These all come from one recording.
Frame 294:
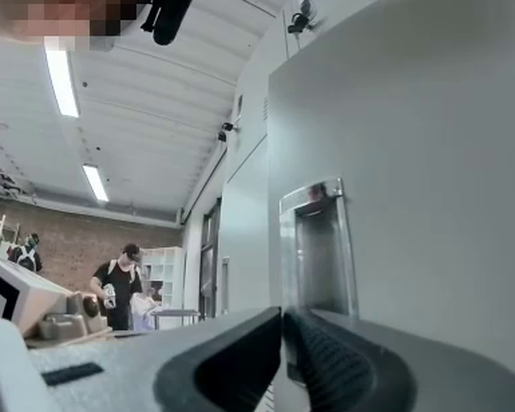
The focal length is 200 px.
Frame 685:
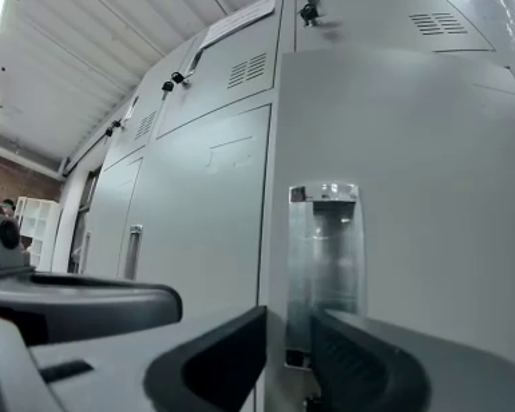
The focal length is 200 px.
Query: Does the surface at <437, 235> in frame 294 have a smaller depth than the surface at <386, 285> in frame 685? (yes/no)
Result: yes
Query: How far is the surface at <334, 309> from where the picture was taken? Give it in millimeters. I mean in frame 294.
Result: 96
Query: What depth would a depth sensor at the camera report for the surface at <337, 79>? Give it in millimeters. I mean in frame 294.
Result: 121
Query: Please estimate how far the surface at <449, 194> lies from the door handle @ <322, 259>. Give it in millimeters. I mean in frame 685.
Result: 93
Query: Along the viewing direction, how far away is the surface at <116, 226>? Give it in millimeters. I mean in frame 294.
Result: 3999
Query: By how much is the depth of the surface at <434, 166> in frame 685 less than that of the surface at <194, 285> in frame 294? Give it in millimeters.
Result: 3450
